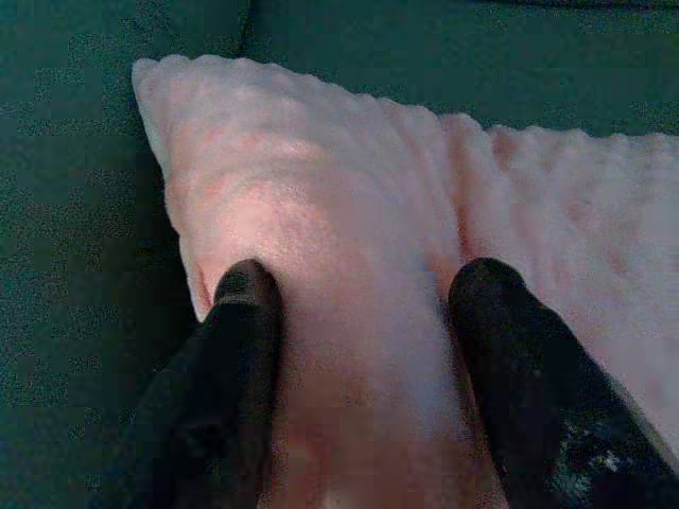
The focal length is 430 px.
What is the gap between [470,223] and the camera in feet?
0.46

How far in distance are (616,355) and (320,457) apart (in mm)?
83

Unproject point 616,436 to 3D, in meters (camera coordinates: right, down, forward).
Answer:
(0.035, 0.023, 0.055)

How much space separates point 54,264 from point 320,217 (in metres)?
0.11

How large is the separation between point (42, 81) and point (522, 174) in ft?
0.57

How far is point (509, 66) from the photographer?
299 mm

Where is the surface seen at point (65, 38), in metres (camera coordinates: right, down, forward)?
(-0.103, -0.079, 0.157)

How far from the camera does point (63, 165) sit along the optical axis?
0.501ft

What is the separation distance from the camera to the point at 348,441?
0.07 metres

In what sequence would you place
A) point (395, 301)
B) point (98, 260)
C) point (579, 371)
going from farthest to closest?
point (98, 260) > point (395, 301) > point (579, 371)

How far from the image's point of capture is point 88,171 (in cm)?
16.1

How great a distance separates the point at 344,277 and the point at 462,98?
0.787 feet

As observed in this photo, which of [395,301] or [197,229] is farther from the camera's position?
[197,229]

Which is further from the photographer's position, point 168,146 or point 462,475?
point 168,146

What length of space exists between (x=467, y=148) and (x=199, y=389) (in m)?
0.14

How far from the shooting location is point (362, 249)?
9.6 cm

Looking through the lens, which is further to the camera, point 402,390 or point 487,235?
point 487,235

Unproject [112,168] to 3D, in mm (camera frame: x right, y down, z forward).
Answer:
(-92, -35, 171)

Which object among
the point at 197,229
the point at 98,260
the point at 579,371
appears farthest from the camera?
the point at 98,260

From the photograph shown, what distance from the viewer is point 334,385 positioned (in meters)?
0.08

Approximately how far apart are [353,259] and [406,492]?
45mm

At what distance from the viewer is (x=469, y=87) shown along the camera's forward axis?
0.29m

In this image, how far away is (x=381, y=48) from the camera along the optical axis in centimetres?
30.2
